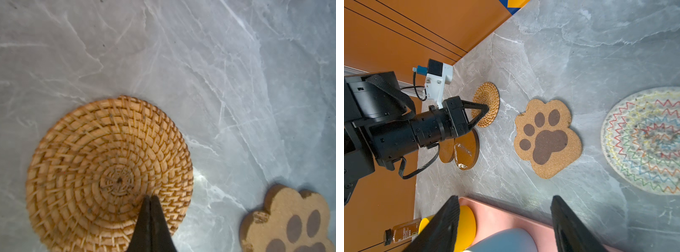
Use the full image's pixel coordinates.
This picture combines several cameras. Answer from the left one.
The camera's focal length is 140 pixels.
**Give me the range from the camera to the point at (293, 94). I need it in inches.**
6.0 inches.

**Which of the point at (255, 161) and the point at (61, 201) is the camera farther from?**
The point at (255, 161).

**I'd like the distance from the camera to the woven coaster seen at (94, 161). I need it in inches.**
3.3 inches.

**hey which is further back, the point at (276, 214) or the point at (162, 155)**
The point at (276, 214).

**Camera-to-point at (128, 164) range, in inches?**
3.6 inches.

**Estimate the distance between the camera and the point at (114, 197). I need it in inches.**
3.5 inches.

